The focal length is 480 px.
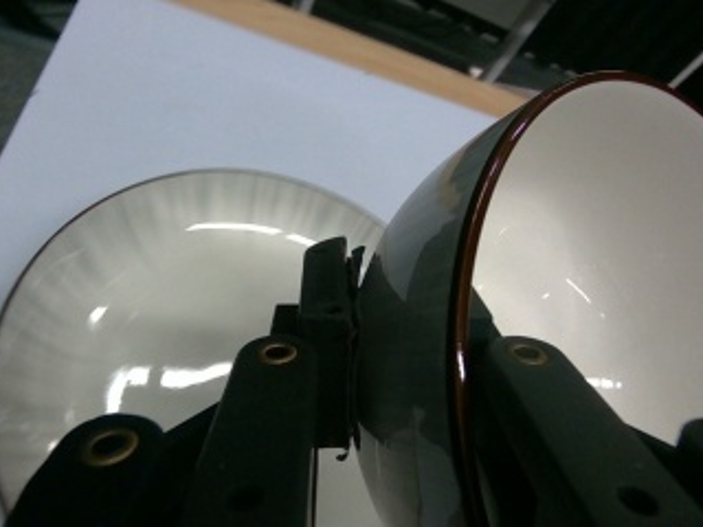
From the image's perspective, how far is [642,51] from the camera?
215.0cm

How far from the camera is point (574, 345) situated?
0.179 meters

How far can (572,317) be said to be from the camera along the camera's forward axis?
0.592ft

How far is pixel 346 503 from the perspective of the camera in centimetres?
17.7

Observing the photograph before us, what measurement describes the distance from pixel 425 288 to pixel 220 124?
0.733ft

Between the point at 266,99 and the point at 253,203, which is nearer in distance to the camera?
the point at 253,203

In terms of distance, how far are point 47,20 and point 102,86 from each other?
114.9 cm

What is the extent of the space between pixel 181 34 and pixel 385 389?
0.986 ft

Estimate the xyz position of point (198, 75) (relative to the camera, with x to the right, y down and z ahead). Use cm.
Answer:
(-9.4, -11.5, 28.6)

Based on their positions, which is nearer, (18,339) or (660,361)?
(18,339)

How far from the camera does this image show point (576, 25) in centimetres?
212.1

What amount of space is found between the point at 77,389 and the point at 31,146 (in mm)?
123

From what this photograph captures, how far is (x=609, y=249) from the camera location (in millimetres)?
175

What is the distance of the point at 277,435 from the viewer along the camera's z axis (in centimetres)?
5.6

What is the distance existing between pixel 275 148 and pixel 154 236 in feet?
0.351

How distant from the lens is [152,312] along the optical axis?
186mm

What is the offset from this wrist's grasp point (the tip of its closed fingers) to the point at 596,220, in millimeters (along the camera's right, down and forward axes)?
(82, -23, 58)

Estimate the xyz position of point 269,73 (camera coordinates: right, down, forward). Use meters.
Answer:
(-0.056, -0.128, 0.318)

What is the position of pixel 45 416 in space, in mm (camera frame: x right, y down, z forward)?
(-97, 48, 145)

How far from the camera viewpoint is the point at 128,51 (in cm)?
27.1

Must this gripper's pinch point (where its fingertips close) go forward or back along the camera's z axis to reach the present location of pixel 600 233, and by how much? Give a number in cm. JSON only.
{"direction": "forward", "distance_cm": 6.0}

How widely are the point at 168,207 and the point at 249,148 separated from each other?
0.085 m

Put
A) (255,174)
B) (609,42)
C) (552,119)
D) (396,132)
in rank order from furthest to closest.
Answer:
1. (609,42)
2. (396,132)
3. (255,174)
4. (552,119)

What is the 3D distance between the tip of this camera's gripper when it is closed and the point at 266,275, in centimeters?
11.3

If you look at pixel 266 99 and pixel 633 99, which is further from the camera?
pixel 266 99

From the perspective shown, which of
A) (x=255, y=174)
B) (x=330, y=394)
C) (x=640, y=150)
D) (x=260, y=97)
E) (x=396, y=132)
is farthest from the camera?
(x=396, y=132)

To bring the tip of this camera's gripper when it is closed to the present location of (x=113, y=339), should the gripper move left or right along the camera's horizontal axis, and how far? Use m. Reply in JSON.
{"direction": "left", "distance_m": 0.093}
